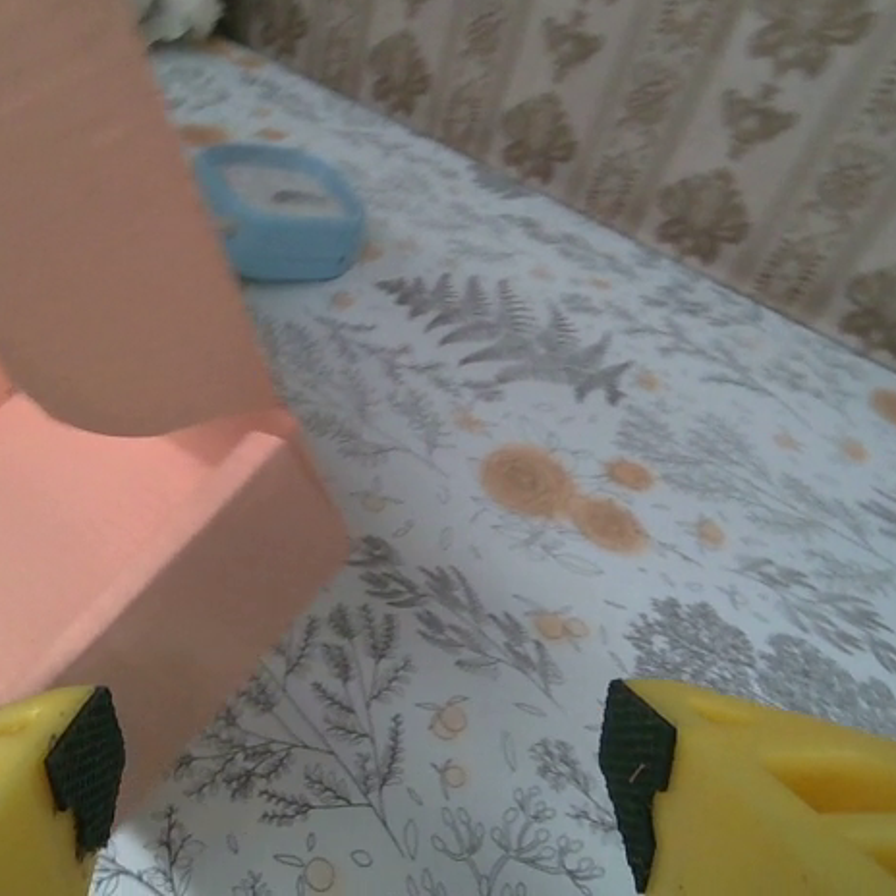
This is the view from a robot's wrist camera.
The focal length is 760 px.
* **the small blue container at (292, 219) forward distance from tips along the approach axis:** 345 mm
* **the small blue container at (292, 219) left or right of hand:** left
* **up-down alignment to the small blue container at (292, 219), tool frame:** up: 4 mm
